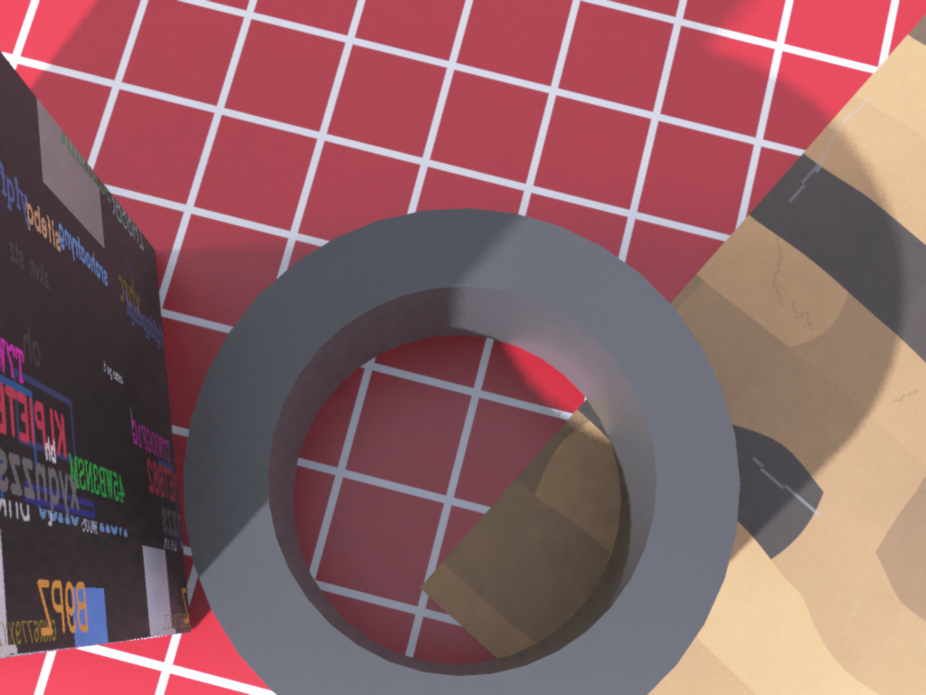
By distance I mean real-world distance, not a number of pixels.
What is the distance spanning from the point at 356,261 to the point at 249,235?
6.0 cm

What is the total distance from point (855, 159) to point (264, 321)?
154 millimetres

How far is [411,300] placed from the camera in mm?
265

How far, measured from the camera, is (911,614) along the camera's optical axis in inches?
11.69

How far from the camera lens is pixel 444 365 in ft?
1.003

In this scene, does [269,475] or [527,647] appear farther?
[527,647]

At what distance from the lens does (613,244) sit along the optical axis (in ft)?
1.026

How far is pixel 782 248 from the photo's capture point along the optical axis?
31.3 centimetres

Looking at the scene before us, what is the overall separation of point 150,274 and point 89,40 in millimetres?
66

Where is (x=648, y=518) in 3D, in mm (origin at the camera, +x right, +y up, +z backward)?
(37, -34, -257)

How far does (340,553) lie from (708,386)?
0.312 feet

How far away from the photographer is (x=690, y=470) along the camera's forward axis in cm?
25.4

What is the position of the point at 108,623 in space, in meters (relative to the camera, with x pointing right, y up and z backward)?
(-0.060, -0.046, -0.218)

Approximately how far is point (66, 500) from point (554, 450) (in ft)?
0.428

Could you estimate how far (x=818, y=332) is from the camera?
0.309m

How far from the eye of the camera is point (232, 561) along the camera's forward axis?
0.248 metres

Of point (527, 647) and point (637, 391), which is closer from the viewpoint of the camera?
point (637, 391)

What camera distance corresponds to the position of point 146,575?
0.830ft

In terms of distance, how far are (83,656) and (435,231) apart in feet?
0.413

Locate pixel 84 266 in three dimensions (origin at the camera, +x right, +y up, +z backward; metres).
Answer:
(-0.068, 0.015, -0.234)
